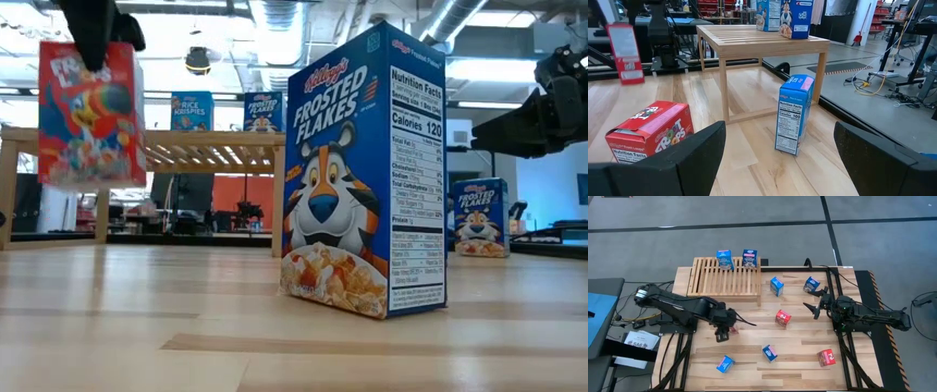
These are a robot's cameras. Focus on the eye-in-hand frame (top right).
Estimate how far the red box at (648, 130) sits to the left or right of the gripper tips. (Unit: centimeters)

Around 11.7 cm to the left.

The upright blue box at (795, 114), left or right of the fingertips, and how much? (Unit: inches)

Estimate: 1.5 in to the right.

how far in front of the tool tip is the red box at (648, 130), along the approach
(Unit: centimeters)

Something like 4.6 cm.

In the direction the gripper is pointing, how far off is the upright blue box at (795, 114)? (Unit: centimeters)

Something like 15.1 cm.

